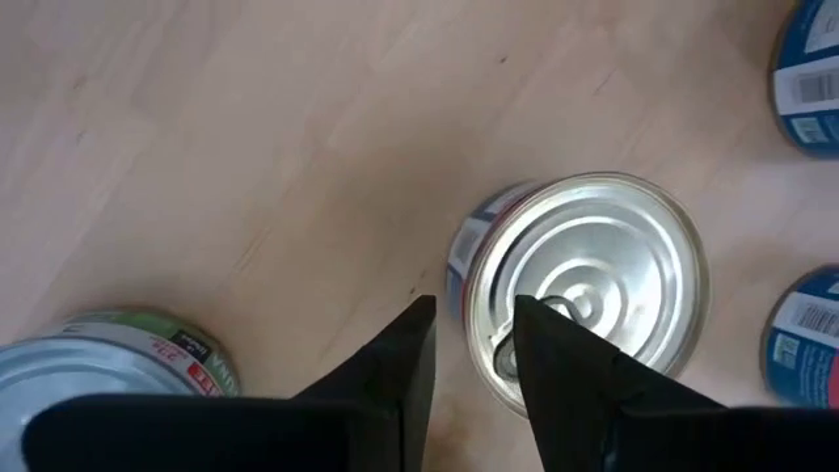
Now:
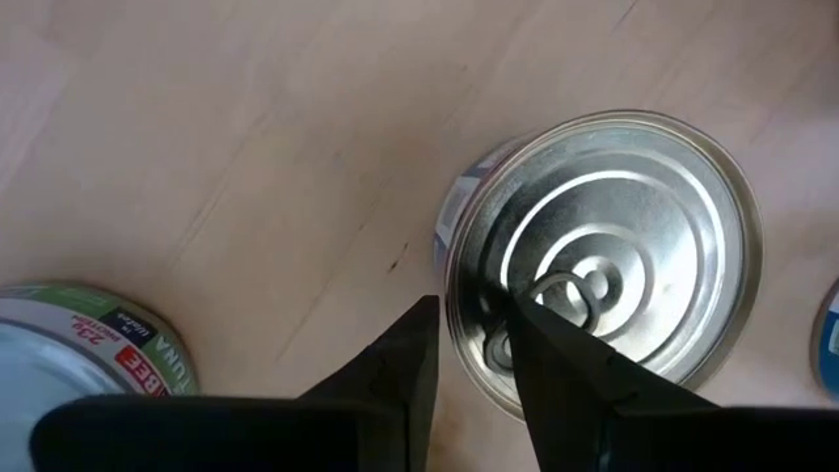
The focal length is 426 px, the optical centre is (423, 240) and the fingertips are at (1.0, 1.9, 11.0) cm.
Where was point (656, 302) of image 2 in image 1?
[630, 320]
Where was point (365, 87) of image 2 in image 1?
[392, 144]
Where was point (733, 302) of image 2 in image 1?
[689, 321]
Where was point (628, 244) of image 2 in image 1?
[607, 274]
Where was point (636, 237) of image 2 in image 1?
[613, 269]
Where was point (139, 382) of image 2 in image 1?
[205, 391]
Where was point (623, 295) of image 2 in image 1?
[604, 315]
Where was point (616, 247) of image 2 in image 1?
[598, 276]
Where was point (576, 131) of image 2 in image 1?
[567, 187]
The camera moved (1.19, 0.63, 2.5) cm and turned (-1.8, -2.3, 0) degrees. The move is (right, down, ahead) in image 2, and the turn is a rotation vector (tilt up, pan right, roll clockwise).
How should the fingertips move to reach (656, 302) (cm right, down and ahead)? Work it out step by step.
In image 1: (630, 320)
Lens distortion: small
Without the rotation = (630, 320) rotated by (1.8, 2.3, 0) degrees = (650, 308)
Parallax in x = 650 − 656 = -6 px, too small to triangulate
Depth ≈ 10.6 cm
Right of the camera = (x − centre x) × depth / focal length = (656 − 423) × 10.6 / 426 = 5.8 cm
Down from the camera = (y − centre y) × depth / focal length = (302 − 240) × 10.6 / 426 = 1.5 cm
From the fingertips = (right, down, depth) − fingertips = (5.8, 1.5, 10.6) − (1.0, 1.9, 11.0) = (4.8, -0.4, -0.4) cm
Between the fingers? maybe
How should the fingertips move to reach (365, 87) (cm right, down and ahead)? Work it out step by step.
In image 1: (392, 144)
Lens distortion: small
Without the rotation = (392, 144) rotated by (1.8, 2.3, 0) degrees = (409, 130)
Parallax in x = 409 − 365 = 44 px
Pixels from centre = 409 − 423 = -14 px
Depth = (focal length × move right − pixels from centre × move ahead) / parallax = (426 × 1.19 − (-14) × 2.5) / 44 = (506.94 − (-35)) / 44 = 541.94 / 44 = 12.3 cm
Right of the camera = (x − centre x) × depth / focal length = (365 − 423) × 12.3 / 426 = -1.7 cm
Down from the camera = (y − centre y) × depth / focal length = (87 − 240) × 12.3 / 426 = -4.4 cm
From the fingertips = (right, down, depth) − fingertips = (-1.7, -4.4, 12.3) − (1.0, 1.9, 11.0) = (-2.7, -6.3, 1.3) cm
Between the fingers? no
